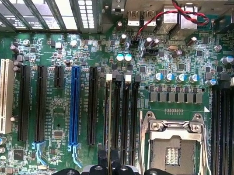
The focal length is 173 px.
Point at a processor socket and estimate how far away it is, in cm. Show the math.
Pixel: (172, 149)
Endpoints: (139, 147), (206, 150)
Apparent size = sqrt((206 - 139)**2 + (150 - 147)**2) = 67 px
True size ~ 7.6 cm
Depth = focal length * true size / apparent size = 173 * 7.6 / 67 = 19.6 cm
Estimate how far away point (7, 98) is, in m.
0.196
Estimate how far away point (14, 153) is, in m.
0.206
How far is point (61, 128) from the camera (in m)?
0.206
